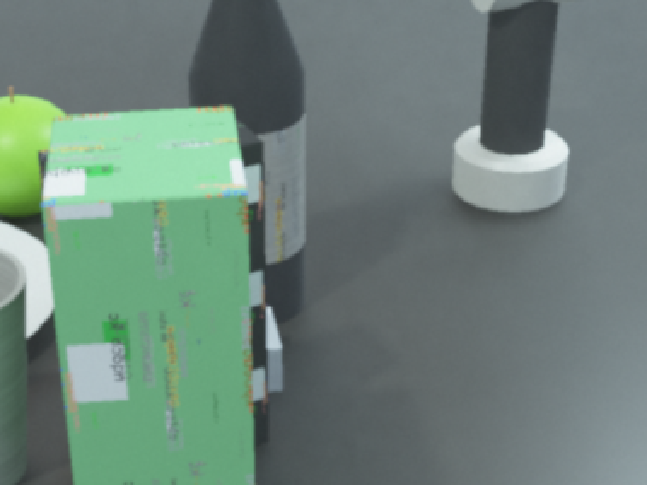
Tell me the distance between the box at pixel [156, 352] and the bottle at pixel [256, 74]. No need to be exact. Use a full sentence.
The distance from the box at pixel [156, 352] to the bottle at pixel [256, 74] is 219 millimetres.
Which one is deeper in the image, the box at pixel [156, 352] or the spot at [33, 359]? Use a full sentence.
Between the spot at [33, 359] and the box at pixel [156, 352], the greater distance from the camera belongs to the spot at [33, 359].
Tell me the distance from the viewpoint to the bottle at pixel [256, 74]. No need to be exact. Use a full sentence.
In this image, the depth of the bottle at pixel [256, 74] is roughly 648 millimetres.
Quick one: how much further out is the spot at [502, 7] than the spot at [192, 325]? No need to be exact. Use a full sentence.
The spot at [502, 7] is farther from the camera than the spot at [192, 325] by 315 millimetres.
